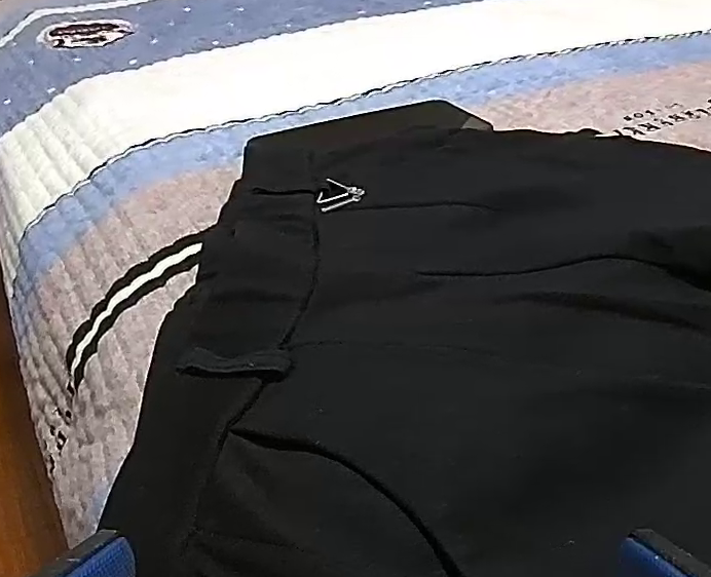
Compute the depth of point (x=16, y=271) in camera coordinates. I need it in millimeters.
514 mm.
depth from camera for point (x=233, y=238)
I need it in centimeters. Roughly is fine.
36 cm.
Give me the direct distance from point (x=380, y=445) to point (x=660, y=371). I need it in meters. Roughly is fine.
0.12 m.
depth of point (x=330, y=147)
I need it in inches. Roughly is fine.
20 in.
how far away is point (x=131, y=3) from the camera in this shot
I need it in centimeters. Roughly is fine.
102 cm.
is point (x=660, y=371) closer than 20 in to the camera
Yep.
